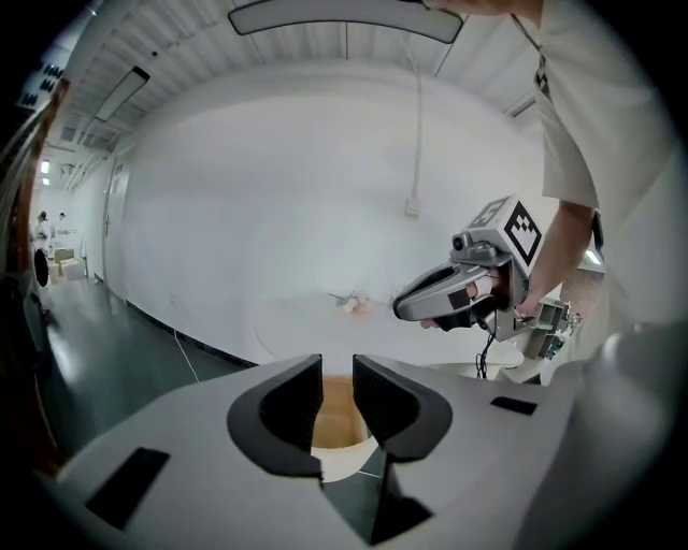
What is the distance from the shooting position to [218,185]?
2.861ft

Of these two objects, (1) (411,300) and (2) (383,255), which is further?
(2) (383,255)

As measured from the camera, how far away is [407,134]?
796 mm

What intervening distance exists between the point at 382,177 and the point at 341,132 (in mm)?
392

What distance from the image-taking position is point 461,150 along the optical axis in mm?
793

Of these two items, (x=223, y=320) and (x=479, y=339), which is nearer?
(x=479, y=339)

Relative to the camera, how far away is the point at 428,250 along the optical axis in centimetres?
90.3

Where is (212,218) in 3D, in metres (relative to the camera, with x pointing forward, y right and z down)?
(0.909, -0.887, -0.390)

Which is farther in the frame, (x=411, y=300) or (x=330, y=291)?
(x=330, y=291)

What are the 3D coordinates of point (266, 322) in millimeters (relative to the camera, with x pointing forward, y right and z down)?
(504, -253, 159)

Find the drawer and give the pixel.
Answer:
[339, 422]

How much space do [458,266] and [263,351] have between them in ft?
4.086

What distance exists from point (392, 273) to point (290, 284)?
613 mm

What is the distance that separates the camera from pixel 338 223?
0.898 meters

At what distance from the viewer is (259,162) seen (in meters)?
0.848

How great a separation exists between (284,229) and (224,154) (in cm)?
76.6

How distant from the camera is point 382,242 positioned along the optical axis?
0.906 m

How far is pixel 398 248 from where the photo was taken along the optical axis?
908 mm

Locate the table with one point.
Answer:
(291, 323)

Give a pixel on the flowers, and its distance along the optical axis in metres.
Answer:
(349,302), 0.735 metres
